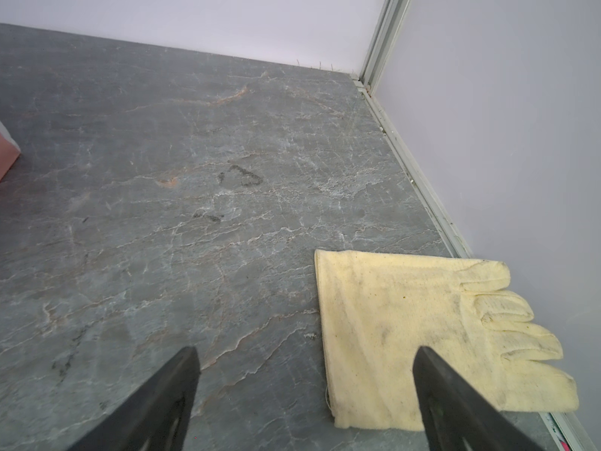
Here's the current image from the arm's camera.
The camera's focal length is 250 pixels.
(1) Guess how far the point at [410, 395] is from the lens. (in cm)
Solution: That's 19.3 cm.
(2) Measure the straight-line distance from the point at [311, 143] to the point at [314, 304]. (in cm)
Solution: Looks like 22.0 cm.
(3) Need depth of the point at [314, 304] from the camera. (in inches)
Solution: It's 8.9 in away.
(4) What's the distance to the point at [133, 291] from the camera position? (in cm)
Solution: 20.5 cm.
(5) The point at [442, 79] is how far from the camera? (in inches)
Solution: Approximately 15.5 in.
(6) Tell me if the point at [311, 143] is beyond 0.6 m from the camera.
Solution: No
